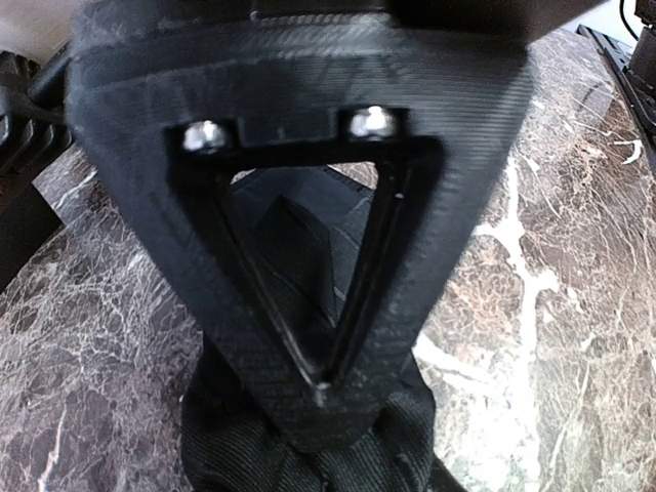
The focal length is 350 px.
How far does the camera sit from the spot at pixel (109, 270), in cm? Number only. 13.6
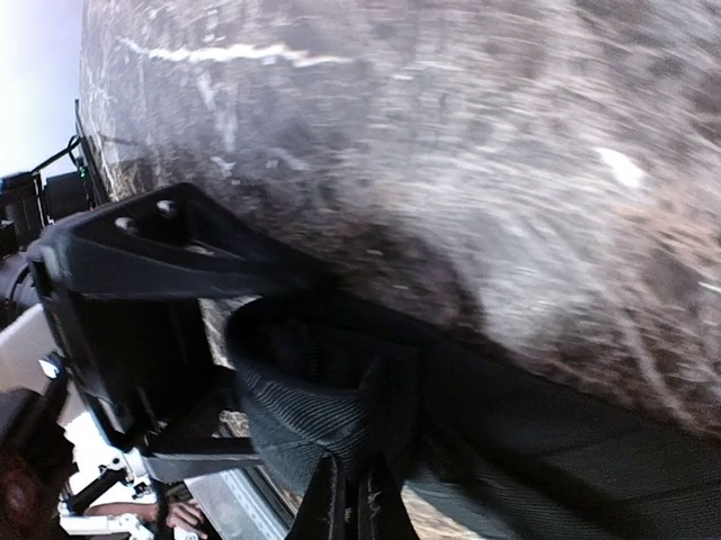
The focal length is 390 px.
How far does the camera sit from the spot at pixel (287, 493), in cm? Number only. 21.6
